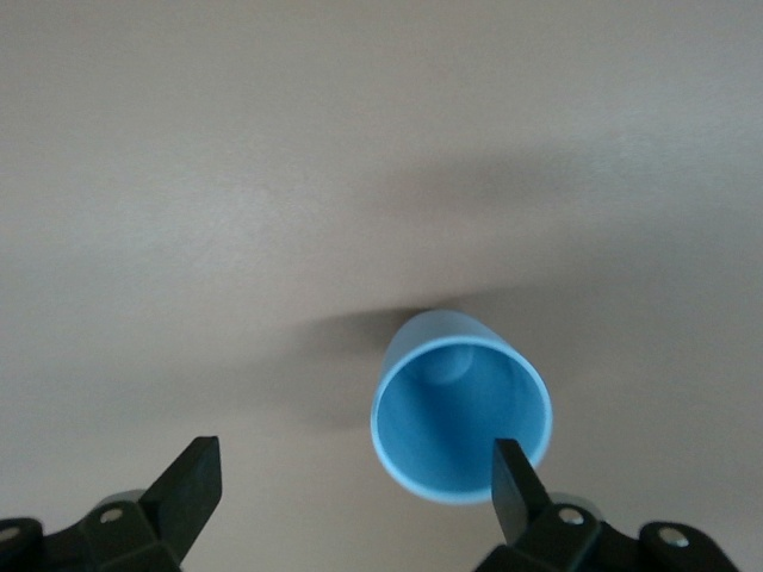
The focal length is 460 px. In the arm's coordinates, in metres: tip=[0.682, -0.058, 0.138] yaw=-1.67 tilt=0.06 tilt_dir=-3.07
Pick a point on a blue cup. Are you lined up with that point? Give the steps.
Blue cup: pixel (461, 406)
Spot straight below the gripper: (367, 357)
Error right in the image ≈ 0.055 m
Error up in the image ≈ -0.022 m
Image right, in the arm's axes = (cos(yaw), sin(yaw)) = (cos(-1.67), sin(-1.67)) = (-0.099, -0.995)
Image up, in the arm's axes = (-sin(yaw), cos(yaw)) = (0.995, -0.099)
Move = error right * image right + error up * image up = 0.055 * (-0.099, -0.995) + (-0.022) * (0.995, -0.099) = (-0.027, -0.053) m
Goal = tip + move = (0.682, -0.058) + (-0.027, -0.053) = (0.655, -0.111) m
Distance to move = sqrt((-0.027)^2 + (-0.053)^2) = 0.059 m
Lined up (within 0.02 m)? 0.059 >= 0.02, so no
